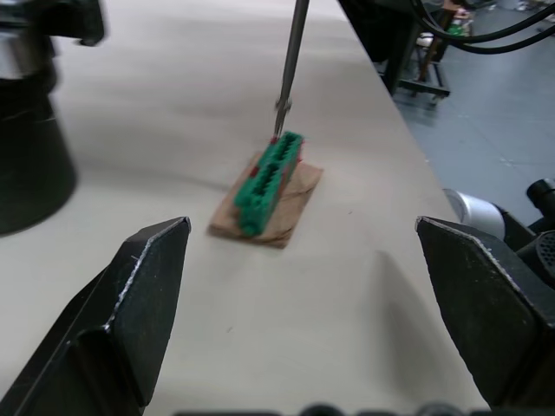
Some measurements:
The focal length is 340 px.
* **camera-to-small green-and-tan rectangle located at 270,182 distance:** 12.2 cm.
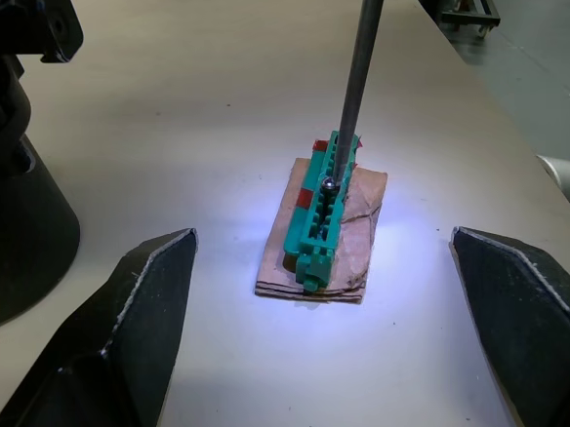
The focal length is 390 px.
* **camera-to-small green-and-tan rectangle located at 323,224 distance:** 10.0 cm.
